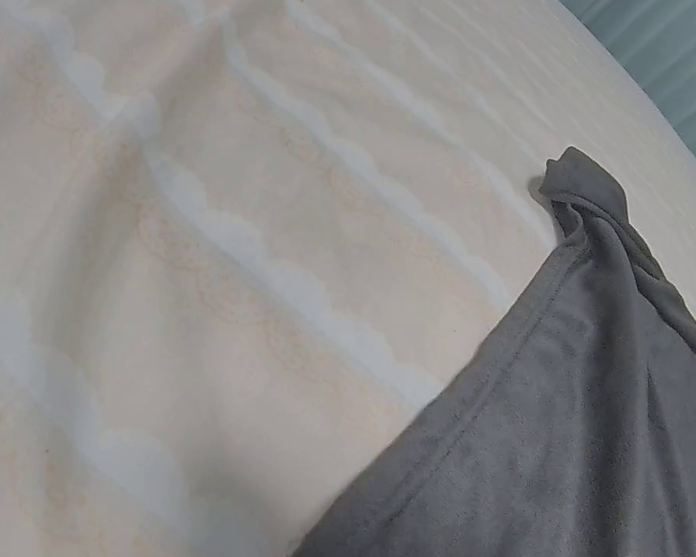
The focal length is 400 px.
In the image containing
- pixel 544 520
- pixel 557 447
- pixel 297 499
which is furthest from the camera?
pixel 557 447

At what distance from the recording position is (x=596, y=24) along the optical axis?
1153 mm

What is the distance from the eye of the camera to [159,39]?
0.581 feet

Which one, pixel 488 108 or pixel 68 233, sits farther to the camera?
pixel 488 108

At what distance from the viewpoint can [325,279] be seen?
149mm

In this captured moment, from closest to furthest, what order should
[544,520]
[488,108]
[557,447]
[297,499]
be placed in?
[297,499]
[544,520]
[557,447]
[488,108]

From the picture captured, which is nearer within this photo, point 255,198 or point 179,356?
point 179,356

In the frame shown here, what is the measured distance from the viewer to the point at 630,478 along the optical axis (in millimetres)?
145

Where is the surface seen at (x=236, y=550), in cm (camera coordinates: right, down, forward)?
(-3.2, 6.9, 9.0)

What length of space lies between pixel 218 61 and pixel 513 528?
0.771 ft

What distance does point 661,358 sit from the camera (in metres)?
0.22

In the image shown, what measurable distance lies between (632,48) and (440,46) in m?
1.36

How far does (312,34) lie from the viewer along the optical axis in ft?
0.77

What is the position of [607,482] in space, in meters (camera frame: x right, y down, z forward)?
(0.119, 0.091, 0.145)

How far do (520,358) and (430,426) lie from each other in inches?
2.37

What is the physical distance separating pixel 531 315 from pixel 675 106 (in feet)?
5.13

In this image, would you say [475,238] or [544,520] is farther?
[475,238]

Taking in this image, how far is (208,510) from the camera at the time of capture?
94mm

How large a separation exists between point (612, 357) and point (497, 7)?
0.52 meters

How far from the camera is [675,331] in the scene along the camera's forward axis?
0.26 meters

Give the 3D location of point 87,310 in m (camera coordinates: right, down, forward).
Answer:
(-0.074, 0.006, 0.107)

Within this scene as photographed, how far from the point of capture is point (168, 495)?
0.09 metres

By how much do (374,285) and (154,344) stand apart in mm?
80
